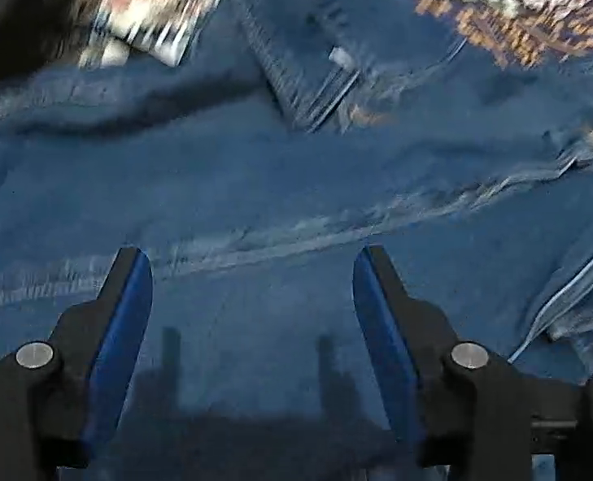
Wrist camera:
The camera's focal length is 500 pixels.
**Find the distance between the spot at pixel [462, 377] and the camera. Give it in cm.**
I'd estimate 7.8 centimeters.

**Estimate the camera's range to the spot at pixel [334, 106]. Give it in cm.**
The spot at pixel [334, 106] sits about 26.8 centimeters away.

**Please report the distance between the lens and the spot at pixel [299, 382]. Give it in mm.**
I'd say 195 millimeters.

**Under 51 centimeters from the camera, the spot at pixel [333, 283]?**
Yes.

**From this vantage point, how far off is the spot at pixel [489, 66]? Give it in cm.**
Roughly 30.8 centimeters from the viewpoint.

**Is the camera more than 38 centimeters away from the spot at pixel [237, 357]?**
No.

